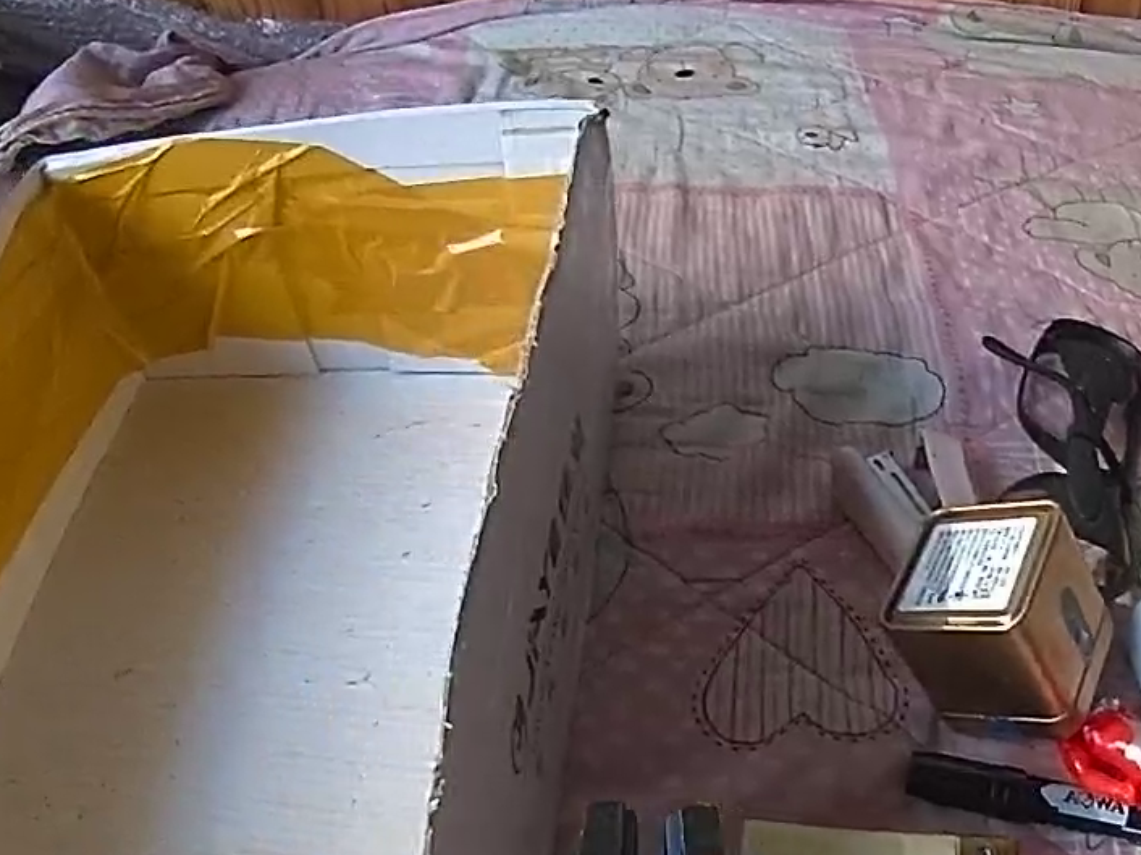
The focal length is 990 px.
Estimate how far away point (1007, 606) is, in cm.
24.6
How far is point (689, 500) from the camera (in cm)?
35.1
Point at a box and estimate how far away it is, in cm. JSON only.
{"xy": [999, 619], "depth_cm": 24.6}
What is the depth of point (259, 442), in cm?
37.6
